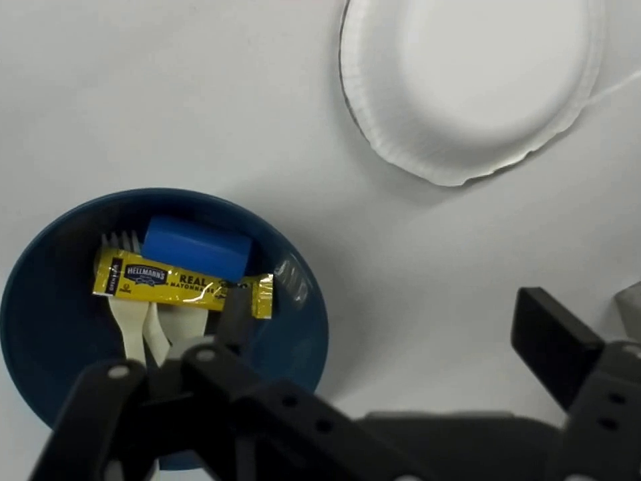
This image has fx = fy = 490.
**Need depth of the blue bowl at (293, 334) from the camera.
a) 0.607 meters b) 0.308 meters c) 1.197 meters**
b) 0.308 meters

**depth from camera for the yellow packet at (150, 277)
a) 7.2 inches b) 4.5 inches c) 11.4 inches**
c) 11.4 inches

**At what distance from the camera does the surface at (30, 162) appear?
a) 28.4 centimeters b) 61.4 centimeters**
a) 28.4 centimeters

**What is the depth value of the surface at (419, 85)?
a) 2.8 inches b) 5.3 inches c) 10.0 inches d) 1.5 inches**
c) 10.0 inches

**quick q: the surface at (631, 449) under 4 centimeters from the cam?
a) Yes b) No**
b) No

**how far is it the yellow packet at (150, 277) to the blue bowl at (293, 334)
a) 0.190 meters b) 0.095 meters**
b) 0.095 meters

